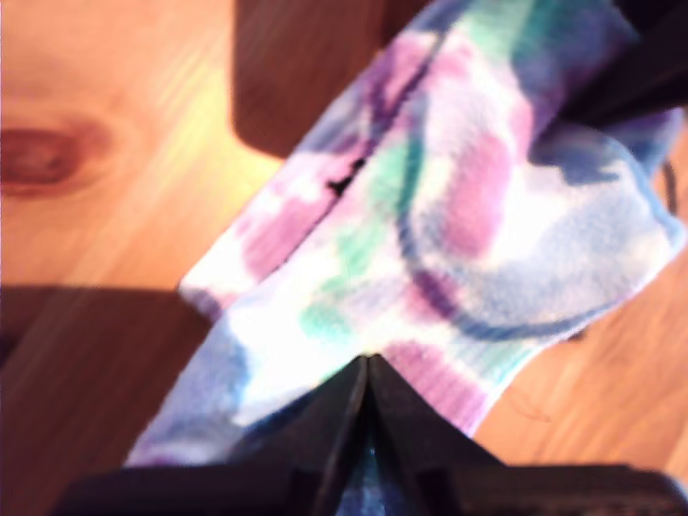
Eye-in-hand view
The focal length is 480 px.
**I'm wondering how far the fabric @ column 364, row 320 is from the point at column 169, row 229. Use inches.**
2.1 inches

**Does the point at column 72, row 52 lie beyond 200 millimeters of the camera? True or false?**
false

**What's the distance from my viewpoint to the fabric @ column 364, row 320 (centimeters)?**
12.3 centimeters

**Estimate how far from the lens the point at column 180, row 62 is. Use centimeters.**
12.1 centimeters

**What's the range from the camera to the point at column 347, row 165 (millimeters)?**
126 millimeters

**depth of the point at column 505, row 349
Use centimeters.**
13.0 centimeters

